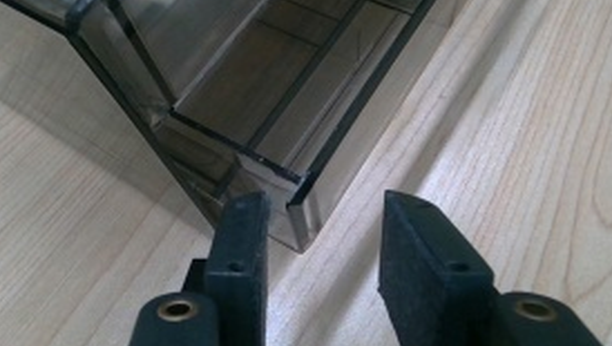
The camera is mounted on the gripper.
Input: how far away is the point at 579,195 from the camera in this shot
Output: 161 mm.
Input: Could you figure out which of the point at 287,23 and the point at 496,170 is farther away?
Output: The point at 287,23.
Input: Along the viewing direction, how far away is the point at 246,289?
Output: 71 mm.
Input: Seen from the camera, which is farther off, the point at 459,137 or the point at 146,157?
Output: The point at 459,137.
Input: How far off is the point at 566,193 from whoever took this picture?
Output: 162 mm.
